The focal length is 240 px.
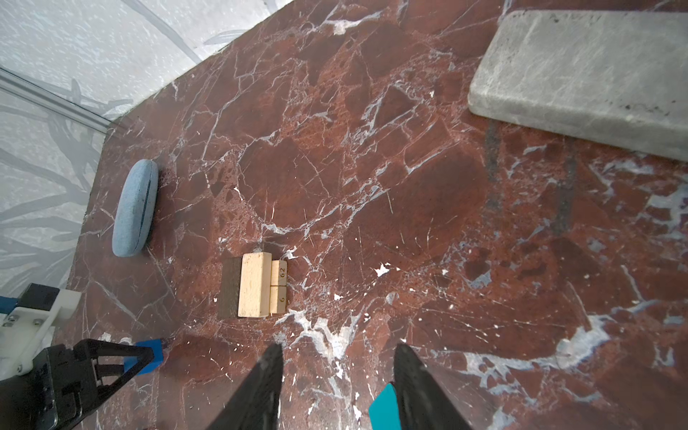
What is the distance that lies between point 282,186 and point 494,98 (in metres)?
0.224

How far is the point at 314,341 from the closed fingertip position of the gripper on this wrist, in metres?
0.152

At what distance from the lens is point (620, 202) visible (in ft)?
0.519

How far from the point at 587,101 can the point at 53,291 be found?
51.3 cm

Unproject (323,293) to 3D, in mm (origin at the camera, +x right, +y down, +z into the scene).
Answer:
(-12, 71, 240)

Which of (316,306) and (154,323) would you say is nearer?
(316,306)

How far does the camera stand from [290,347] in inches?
9.57

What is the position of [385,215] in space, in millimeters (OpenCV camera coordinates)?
(48, -1, 229)

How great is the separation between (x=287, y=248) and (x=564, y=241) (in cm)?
23.8

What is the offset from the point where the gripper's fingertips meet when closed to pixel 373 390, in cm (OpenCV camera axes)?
(3.2, 8.3, 10.4)

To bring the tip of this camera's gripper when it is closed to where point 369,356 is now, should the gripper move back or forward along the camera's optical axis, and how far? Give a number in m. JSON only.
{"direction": "forward", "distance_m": 0.111}

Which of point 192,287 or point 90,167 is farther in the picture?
point 90,167

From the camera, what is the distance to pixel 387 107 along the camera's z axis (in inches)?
10.06

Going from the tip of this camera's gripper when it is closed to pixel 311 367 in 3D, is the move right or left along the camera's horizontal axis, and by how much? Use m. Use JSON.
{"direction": "left", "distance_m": 0.021}

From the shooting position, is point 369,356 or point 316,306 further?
point 316,306

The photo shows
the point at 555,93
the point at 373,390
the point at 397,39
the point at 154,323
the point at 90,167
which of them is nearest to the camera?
the point at 555,93

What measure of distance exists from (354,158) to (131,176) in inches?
15.76

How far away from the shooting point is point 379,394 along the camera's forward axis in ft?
0.642

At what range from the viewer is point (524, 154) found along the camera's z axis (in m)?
0.189

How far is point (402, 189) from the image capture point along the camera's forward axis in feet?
0.746

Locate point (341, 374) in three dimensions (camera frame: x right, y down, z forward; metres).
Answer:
(0.006, 0.130, 0.213)

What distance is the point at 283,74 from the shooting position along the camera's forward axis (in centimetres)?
34.6

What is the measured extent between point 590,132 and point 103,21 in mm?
707

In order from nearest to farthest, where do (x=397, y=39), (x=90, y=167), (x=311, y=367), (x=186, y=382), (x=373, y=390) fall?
(x=373, y=390)
(x=311, y=367)
(x=397, y=39)
(x=186, y=382)
(x=90, y=167)

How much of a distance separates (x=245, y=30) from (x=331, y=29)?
232 mm

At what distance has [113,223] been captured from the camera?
48.9cm

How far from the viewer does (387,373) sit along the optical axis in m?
0.197
